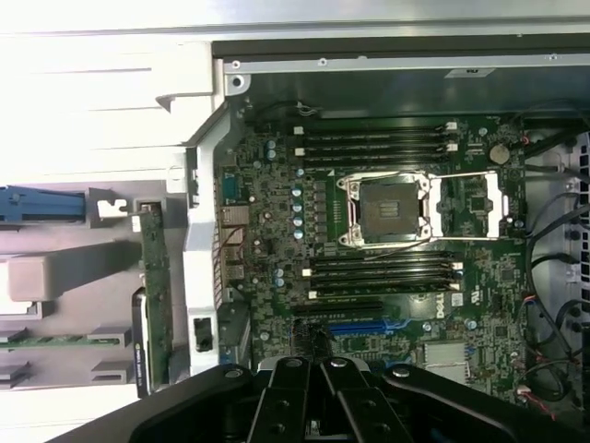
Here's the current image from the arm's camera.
(1) Depth to the spot at (303, 315), please. Report lengths in centimetres.
Solution: 36.2 centimeters
(2) How far away does the spot at (133, 52) sit from the point where this was shot in centimetres?
Solution: 36.7 centimeters
(3) Depth reading at the spot at (361, 182) in centimetres?
Solution: 36.0 centimeters
(4) Kindly provide the distance between the spot at (262, 242) and the spot at (133, 52). Report lengths in centimetres.
Solution: 23.4 centimeters
(5) What's the camera's distance to the spot at (391, 280) in centimetres?
Solution: 36.3 centimeters
(6) how far away is the spot at (555, 415) from the camera in this shot
Report lengths in centimetres.
Solution: 36.2 centimeters
